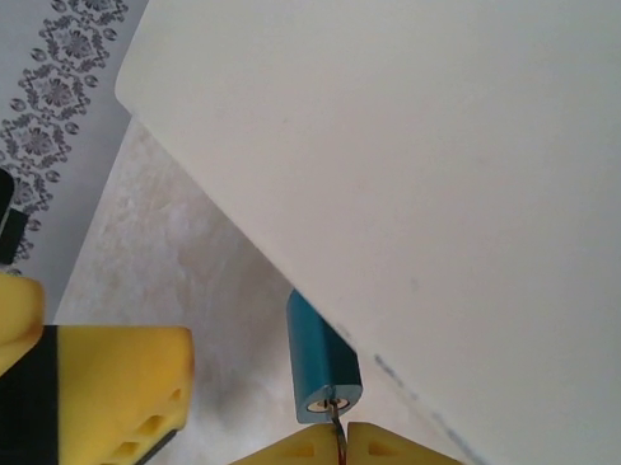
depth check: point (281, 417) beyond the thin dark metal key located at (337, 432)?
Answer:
yes
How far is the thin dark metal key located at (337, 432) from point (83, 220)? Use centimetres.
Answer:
59.4 cm or so.
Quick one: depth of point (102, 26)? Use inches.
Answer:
The camera is 23.7 in from point (102, 26).
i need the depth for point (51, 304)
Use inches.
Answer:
Looks like 23.5 in.
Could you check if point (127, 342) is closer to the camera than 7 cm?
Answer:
no
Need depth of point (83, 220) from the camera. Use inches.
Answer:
23.9 in or so.
